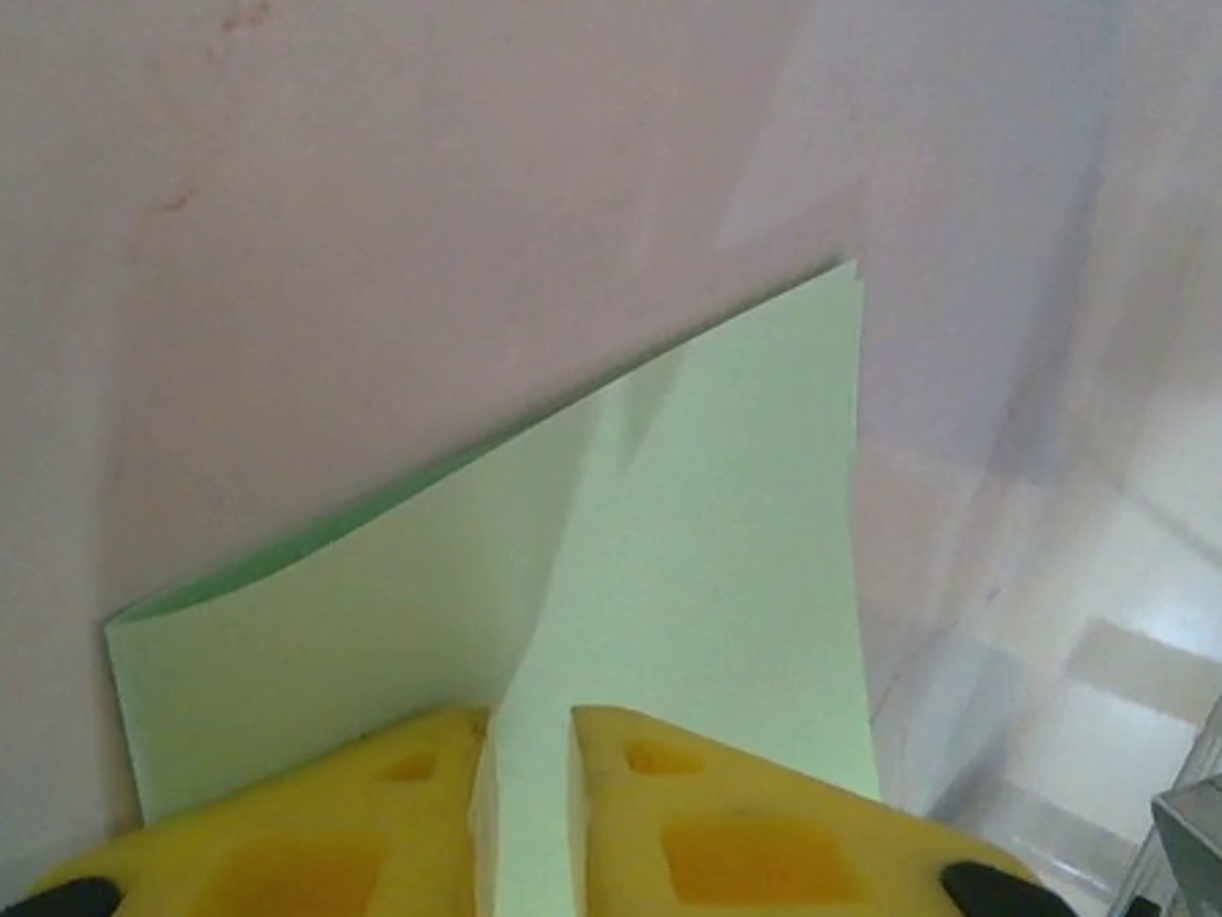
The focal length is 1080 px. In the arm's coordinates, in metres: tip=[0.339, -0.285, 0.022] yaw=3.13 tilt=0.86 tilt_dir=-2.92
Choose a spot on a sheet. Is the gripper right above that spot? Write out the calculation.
Sheet: pixel (686, 528)
Going straight down, the gripper lands at: (482, 736)
Gap right in the picture ≈ 0.031 m
Gap up in the picture ≈ 0.010 m
Picture right, in the arm's axes = (cos(yaw), sin(yaw)) = (cos(3.13), sin(3.13)) = (-1.000, 0.012)
Picture up, in the arm's axes = (-sin(yaw), cos(yaw)) = (-0.012, -1.000)
Move = gap right · picture right + gap up · picture up = 0.031 · (-1.000, 0.012) + 0.010 · (-0.012, -1.000) = (-0.031, -0.010) m
Goal = tip + move = (0.339, -0.285) + (-0.031, -0.010) = (0.308, -0.295) m
Distance to move = √((-0.031)² + (-0.010)²) = 0.033 m
Lined up (within 0.02 m)? 0.033 ≥ 0.02, so no
